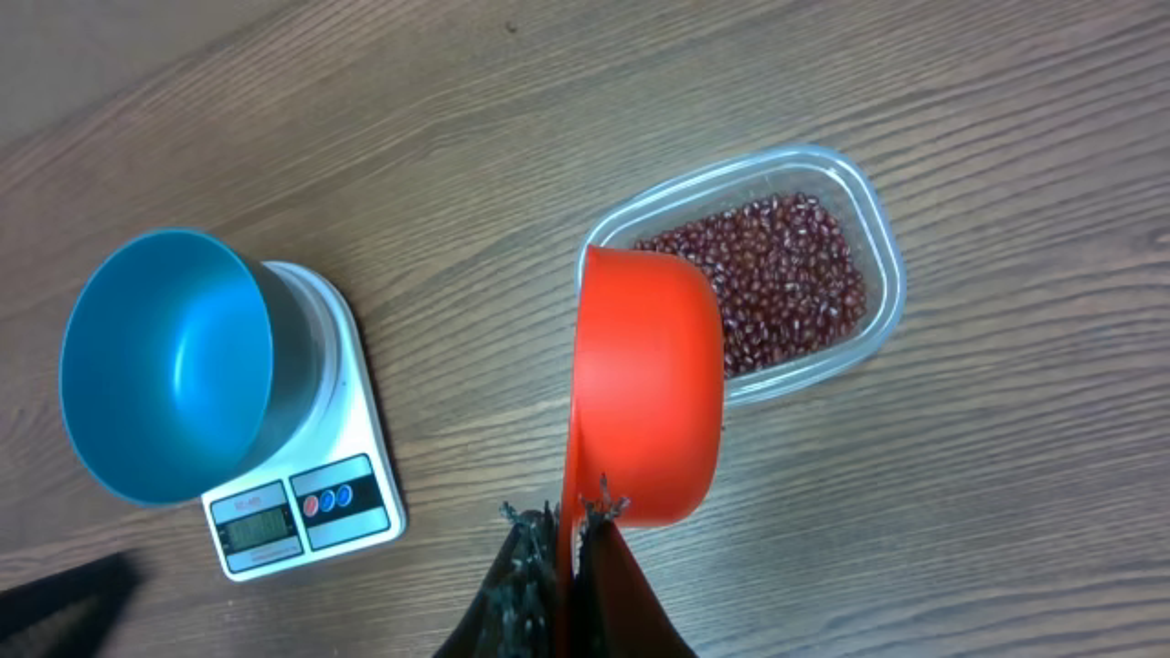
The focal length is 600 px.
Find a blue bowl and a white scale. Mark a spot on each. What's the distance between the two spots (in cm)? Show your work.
Blue bowl: pixel (189, 350), depth ≈ 42.4 cm
White scale: pixel (311, 509), depth ≈ 41.4 cm
Gap across the image ≈ 14.5 cm
Depth gap = 42.4 - 41.4 = 1.0 cm
Straight-line distance = √(gap across the image² + depth gap²) = √(14.5² + 1.0²) = 14.5 cm
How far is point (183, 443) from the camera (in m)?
0.405
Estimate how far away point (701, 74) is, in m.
0.390
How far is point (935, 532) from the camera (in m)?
0.329
